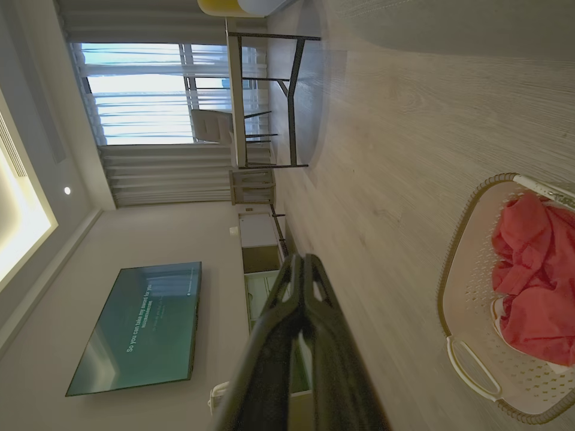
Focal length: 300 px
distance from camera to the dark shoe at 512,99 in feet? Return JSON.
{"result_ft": null}
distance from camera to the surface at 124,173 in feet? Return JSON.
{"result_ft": 13.2}
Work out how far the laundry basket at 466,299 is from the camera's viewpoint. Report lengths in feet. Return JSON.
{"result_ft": 1.6}
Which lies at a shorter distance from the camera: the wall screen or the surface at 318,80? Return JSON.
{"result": "surface at 318,80"}
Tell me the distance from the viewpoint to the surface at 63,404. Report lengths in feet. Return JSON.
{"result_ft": 6.6}
